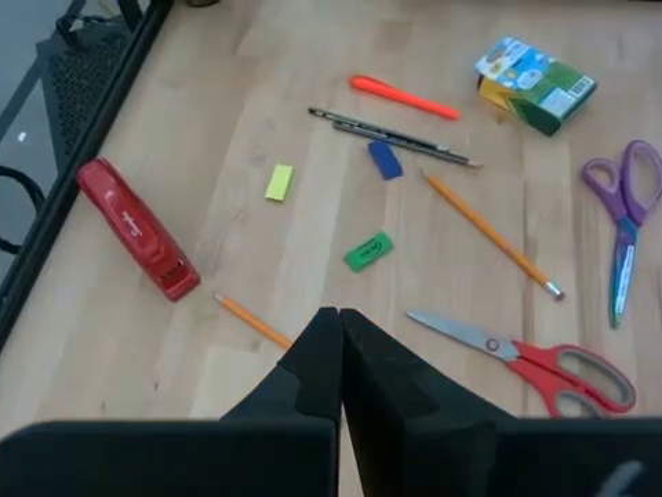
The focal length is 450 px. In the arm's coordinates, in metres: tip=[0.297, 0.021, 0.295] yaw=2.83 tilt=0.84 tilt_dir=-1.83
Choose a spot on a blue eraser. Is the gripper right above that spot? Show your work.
Blue eraser: pixel (381, 151)
Where the gripper would land: (336, 444)
Offset right in the image ≈ 0.062 m
Offset up in the image ≈ 0.299 m
Image right, in the arm's axes = (cos(yaw), sin(yaw)) = (cos(2.83), sin(2.83)) = (-0.952, 0.307)
Image up, in the arm's axes = (-sin(yaw), cos(yaw)) = (-0.307, -0.952)
Move = offset right * image right + offset up * image up = 0.062 * (-0.952, 0.307) + 0.299 * (-0.307, -0.952) = (-0.151, -0.266) m
Target = tip + move = (0.297, 0.021) + (-0.151, -0.266) = (0.146, -0.245) m
Distance to move = sqrt((-0.151)^2 + (-0.266)^2) = 0.306 m
Lined up (within 0.02 m)? 0.306 >= 0.02, so no
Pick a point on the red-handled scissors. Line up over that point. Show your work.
Red-handled scissors: pixel (534, 361)
Where the gripper would land: (336, 444)
Offset right in the image ≈ 0.173 m
Offset up in the image ≈ 0.063 m
Image right, in the arm's axes = (cos(yaw), sin(yaw)) = (cos(2.83), sin(2.83)) = (-0.952, 0.307)
Image up, in the arm's axes = (-sin(yaw), cos(yaw)) = (-0.307, -0.952)
Move = offset right * image right + offset up * image up = 0.173 * (-0.952, 0.307) + 0.063 * (-0.307, -0.952) = (-0.184, -0.007) m
Target = tip + move = (0.297, 0.021) + (-0.184, -0.007) = (0.113, 0.014) m
Distance to move = sqrt((-0.184)^2 + (-0.007)^2) = 0.184 m
Lined up before the move (within 0.02 m)? 0.184 >= 0.02, so no
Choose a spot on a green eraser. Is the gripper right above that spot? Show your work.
Green eraser: pixel (377, 246)
Where the gripper would land: (336, 444)
Offset right in the image ≈ 0.048 m
Offset up in the image ≈ 0.181 m
Image right, in the arm's axes = (cos(yaw), sin(yaw)) = (cos(2.83), sin(2.83)) = (-0.952, 0.307)
Image up, in the arm's axes = (-sin(yaw), cos(yaw)) = (-0.307, -0.952)
Move = offset right * image right + offset up * image up = 0.048 * (-0.952, 0.307) + 0.181 * (-0.307, -0.952) = (-0.101, -0.158) m
Target = tip + move = (0.297, 0.021) + (-0.101, -0.158) = (0.196, -0.137) m
Distance to move = sqrt((-0.101)^2 + (-0.158)^2) = 0.188 m
Lined up (within 0.02 m)? 0.188 >= 0.02, so no
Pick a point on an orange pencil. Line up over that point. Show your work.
Orange pencil: pixel (472, 216)
Where the gripper would land: (336, 444)
Offset right in the image ≈ 0.146 m
Offset up in the image ≈ 0.212 m
Image right, in the arm's axes = (cos(yaw), sin(yaw)) = (cos(2.83), sin(2.83)) = (-0.952, 0.307)
Image up, in the arm's axes = (-sin(yaw), cos(yaw)) = (-0.307, -0.952)
Move = offset right * image right + offset up * image up = 0.146 * (-0.952, 0.307) + 0.212 * (-0.307, -0.952) = (-0.204, -0.157) m
Target = tip + move = (0.297, 0.021) + (-0.204, -0.157) = (0.093, -0.136) m
Distance to move = sqrt((-0.204)^2 + (-0.157)^2) = 0.257 m
Lined up before the move (within 0.02 m)? 0.257 >= 0.02, so no
